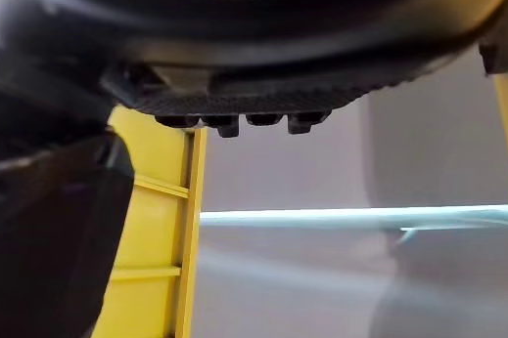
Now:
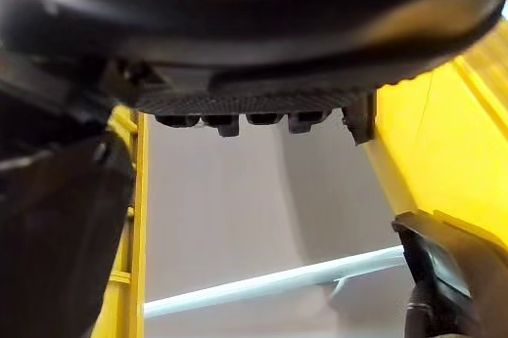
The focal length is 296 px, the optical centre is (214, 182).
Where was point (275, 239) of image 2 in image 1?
[342, 174]
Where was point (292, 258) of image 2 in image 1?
[359, 197]
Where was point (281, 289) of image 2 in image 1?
[338, 226]
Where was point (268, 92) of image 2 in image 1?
on the gripper
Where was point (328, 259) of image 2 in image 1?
[402, 204]
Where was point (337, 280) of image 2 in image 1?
[405, 230]
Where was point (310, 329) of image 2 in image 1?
[362, 271]
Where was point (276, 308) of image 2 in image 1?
[329, 243]
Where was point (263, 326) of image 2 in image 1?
[311, 258]
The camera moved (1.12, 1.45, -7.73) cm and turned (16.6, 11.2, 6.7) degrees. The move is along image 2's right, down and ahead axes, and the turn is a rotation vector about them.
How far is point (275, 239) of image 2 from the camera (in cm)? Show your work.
Match in image 1: (342, 174)
Lens distortion: small
With the camera's turn undone = (342, 174) rotated by (-16.6, -11.2, -6.7) degrees = (283, 248)
Parallax in y = 248 − 239 = 9 px, too small to triangulate
Estimated depth ≈ 105.1 cm
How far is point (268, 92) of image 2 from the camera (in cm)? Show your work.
Match in image 1: it moves with the camera, so can't triangulate
Estimated depth ≈ 6.4 cm
